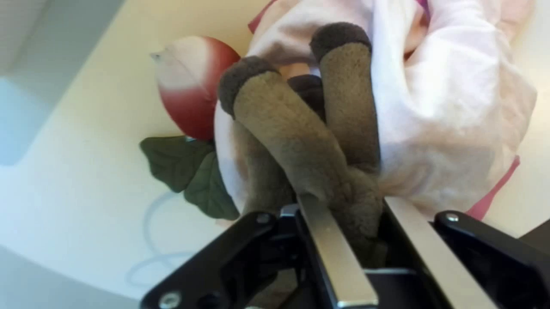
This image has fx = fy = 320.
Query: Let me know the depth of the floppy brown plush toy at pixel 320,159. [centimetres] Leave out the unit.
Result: 12.4
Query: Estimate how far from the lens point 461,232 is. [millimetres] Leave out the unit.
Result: 105
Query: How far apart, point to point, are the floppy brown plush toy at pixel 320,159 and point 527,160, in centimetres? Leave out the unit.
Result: 26.0
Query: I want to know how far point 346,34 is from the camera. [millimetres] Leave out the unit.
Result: 140
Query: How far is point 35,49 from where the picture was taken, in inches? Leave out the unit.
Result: 11.8
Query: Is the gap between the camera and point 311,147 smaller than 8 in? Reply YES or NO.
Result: YES
